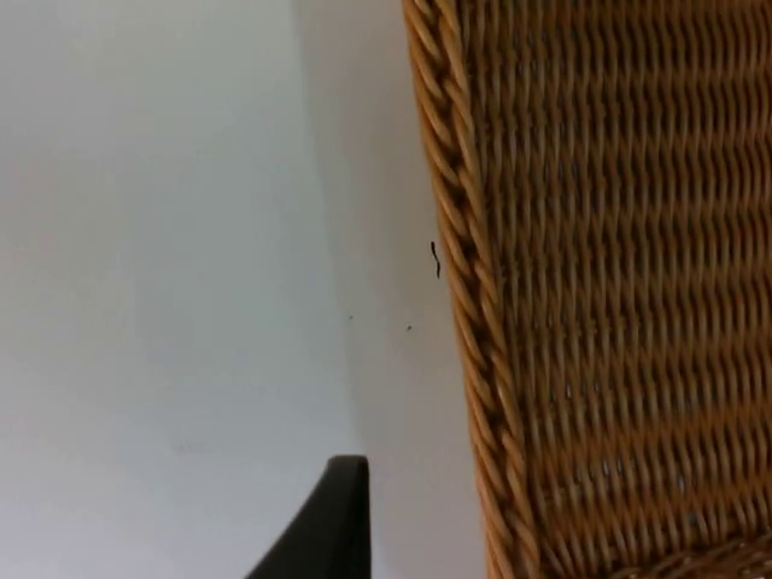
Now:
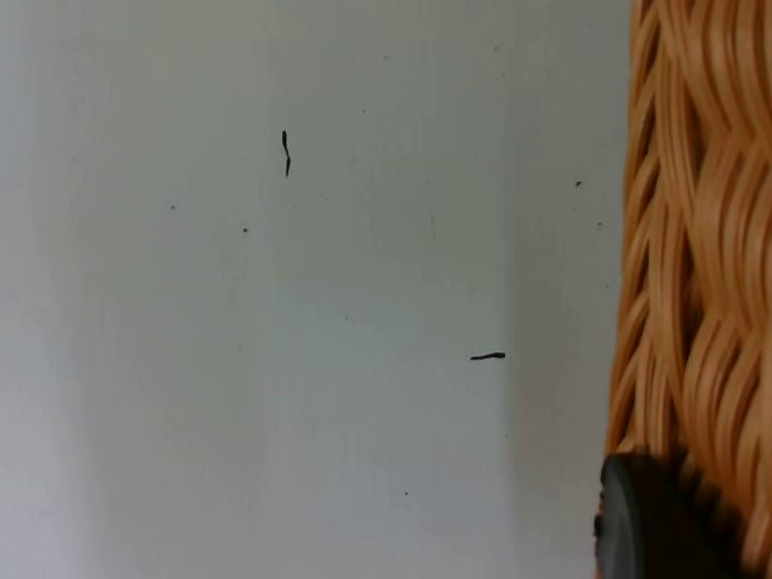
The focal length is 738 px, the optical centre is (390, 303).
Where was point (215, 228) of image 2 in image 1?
[383, 330]
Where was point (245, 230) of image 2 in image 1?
[409, 329]
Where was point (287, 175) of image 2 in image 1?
[439, 277]
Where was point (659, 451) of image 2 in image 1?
moved
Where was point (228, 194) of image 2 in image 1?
[391, 300]
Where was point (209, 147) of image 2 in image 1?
[372, 263]
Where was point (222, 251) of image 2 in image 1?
[391, 349]
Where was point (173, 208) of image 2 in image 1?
[348, 317]
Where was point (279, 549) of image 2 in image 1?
out of view
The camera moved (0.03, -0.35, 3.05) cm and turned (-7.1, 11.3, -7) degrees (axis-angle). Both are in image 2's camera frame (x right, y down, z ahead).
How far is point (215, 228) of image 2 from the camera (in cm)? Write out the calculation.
In image 1: (383, 330)
Lens distortion: small
Corrected for the turn = (383, 330) rotated by (7.1, -11.3, 7) degrees = (237, 228)
Disparity in x = 237 - 215 = 22 px
Pixels from centre = 237 - 390 = -153 px
Depth = (focal length × move right - pixels from centre × move ahead) / disparity = (738 × 0.03 - (-153) × 3.05) / 22 = (22.14 - (-466.65)) / 22 = 488.79 / 22 = 22.2 cm
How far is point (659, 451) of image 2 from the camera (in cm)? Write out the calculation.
In image 1: it moved, so can't triangulate
Depth by eye ≈ 13.5 cm
